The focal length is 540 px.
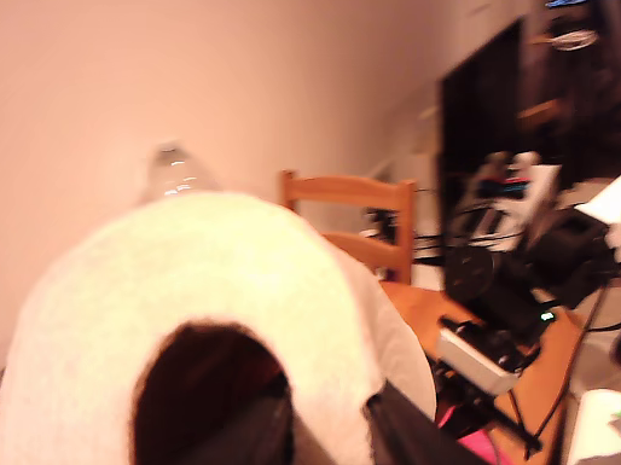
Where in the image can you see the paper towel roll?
[204, 326]

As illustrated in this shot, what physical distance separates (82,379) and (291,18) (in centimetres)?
134.2

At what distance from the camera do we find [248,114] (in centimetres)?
122.8

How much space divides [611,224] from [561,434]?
33.5cm

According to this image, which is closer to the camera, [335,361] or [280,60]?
[335,361]

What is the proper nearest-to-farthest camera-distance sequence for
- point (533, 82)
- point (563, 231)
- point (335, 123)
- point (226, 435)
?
point (226, 435)
point (563, 231)
point (335, 123)
point (533, 82)

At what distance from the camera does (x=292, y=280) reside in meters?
0.100

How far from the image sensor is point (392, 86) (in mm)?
1807

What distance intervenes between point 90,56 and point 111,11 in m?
0.089

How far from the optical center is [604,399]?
2.389 ft

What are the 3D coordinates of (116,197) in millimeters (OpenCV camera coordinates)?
(-341, -61, 966)

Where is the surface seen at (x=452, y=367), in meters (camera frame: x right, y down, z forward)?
(0.138, 0.132, 0.528)

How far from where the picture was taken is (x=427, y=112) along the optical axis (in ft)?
6.720

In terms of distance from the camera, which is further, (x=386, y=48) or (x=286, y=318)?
(x=386, y=48)

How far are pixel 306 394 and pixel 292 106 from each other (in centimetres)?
131.3

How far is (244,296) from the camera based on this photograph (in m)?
0.098

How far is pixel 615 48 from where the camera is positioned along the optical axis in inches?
99.54

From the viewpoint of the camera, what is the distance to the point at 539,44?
2866mm
